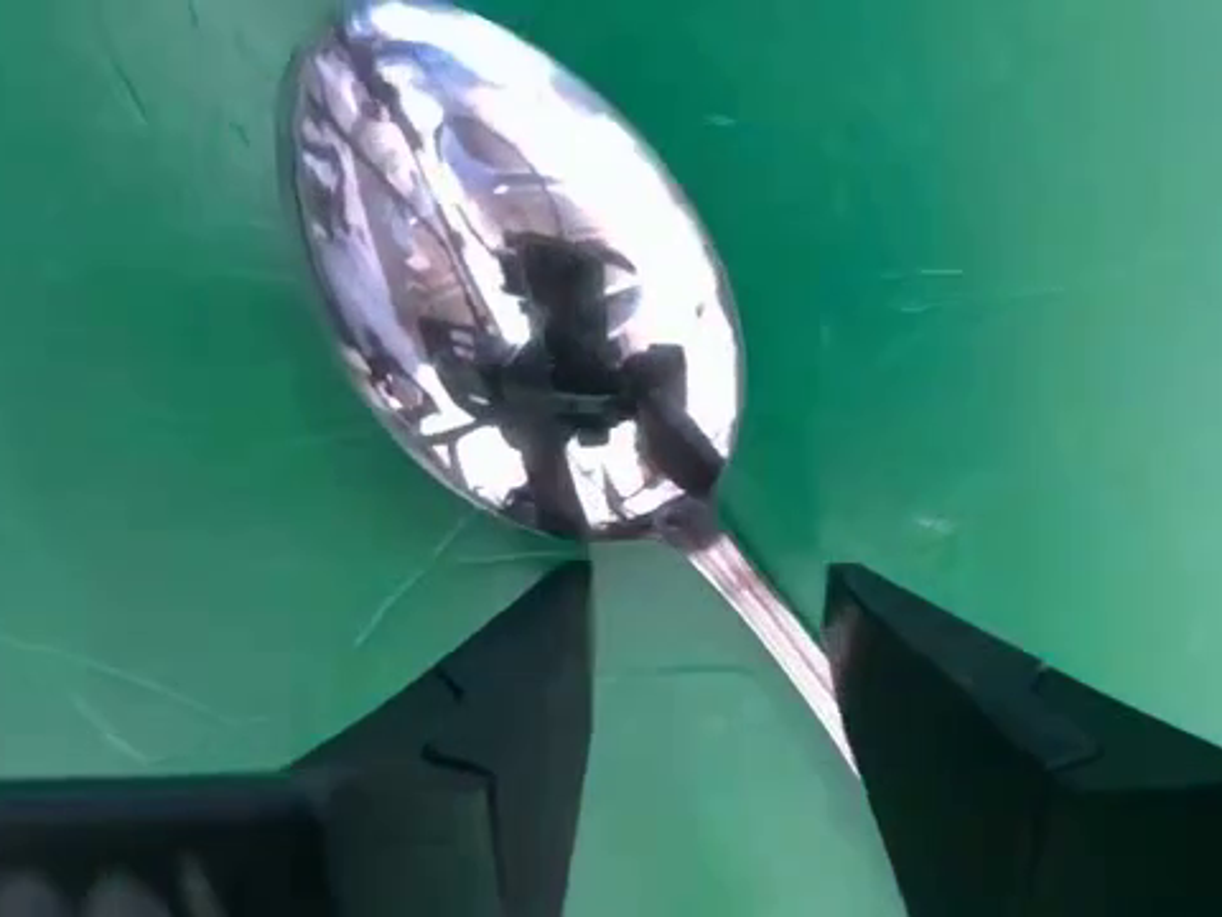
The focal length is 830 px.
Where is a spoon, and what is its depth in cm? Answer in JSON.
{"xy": [530, 306], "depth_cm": 9.0}
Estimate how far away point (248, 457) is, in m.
0.102
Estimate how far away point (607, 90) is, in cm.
9.1
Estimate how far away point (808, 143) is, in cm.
9.7
